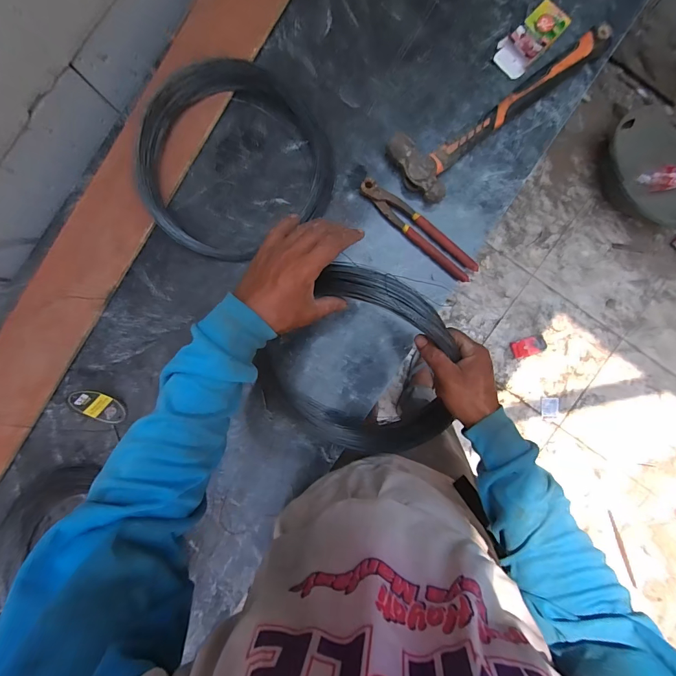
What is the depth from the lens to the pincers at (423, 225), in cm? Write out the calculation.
Edges: (361, 182), (469, 277)
Physical size across the view: about 22.3 cm
Apparent size = sqrt((469 - 361)^2 + (277 - 182)^2) = 144 px
Focal length: about 370 px
Distance = focal length * physical size / apparent size = 370 * 22.3 / 144 = 57.3 cm
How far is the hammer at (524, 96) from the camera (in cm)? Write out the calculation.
Edges: (417, 193), (605, 23)
Physical size across the view: about 37.7 cm
Apparent size = sqrt((605 - 417)^2 + (193 - 23)^2) = 253 px
Distance = focal length * physical size / apparent size = 370 * 37.7 / 253 = 55.1 cm
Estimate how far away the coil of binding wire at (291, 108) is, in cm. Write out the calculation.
Edges: (232, 57), (232, 262)
Physical size across the view: about 31.2 cm
Apparent size = 262 - 57 = 205 px
Distance = focal length * physical size / apparent size = 370 * 31.2 / 205 = 56.3 cm
